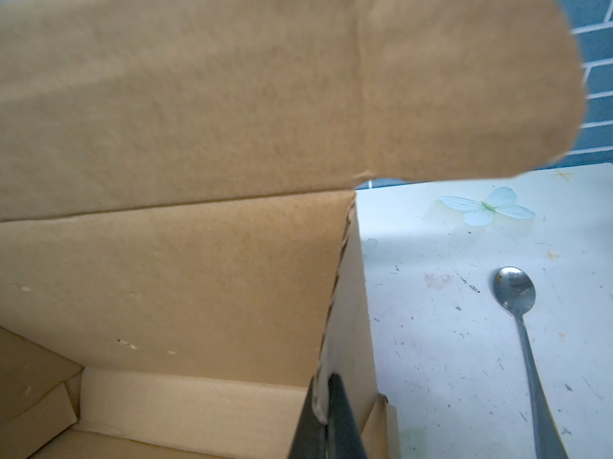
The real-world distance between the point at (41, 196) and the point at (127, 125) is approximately 6.0 centimeters.
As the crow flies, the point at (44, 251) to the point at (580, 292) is 40.9 centimeters.
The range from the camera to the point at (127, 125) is 7.9 centimeters.
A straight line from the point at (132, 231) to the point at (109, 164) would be 2.9 centimeters long.
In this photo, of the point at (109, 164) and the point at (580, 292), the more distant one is the point at (580, 292).
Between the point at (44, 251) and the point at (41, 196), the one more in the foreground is the point at (41, 196).
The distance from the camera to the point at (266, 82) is 6.4 centimeters.
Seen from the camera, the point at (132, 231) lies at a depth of 10.9 centimeters.
